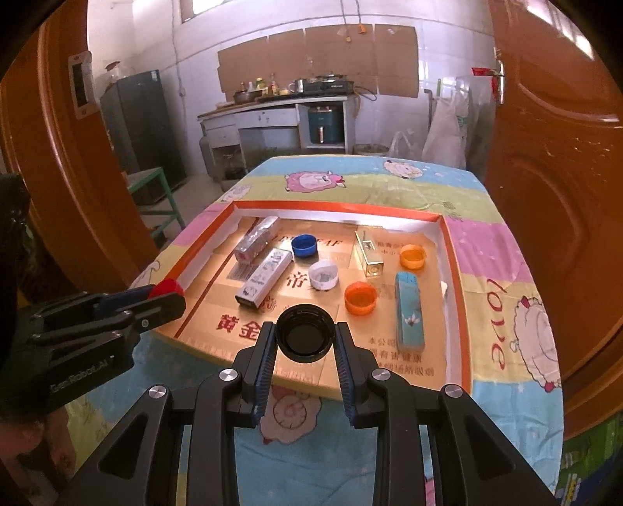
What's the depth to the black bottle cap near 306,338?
0.12 metres or so.
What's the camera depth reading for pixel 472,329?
It's about 0.18 metres away.
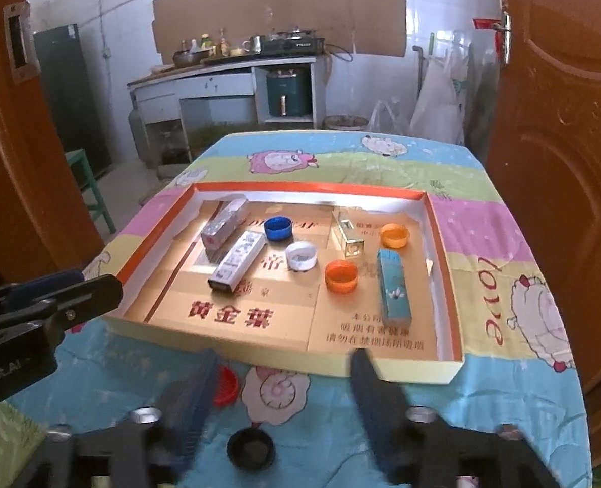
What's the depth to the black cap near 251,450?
0.16 metres or so.
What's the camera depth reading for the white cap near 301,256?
It's about 0.30 metres away.
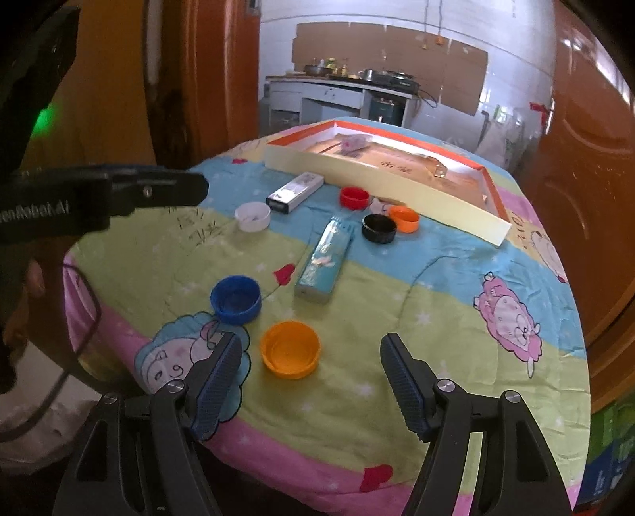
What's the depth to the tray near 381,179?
0.23 metres or so.
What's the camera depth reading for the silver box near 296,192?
It's about 0.23 metres away.
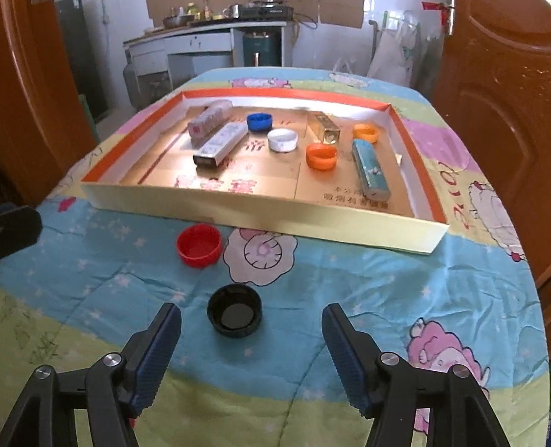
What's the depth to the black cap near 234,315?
0.14 metres or so.
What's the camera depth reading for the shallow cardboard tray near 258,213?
It's about 0.17 metres away.
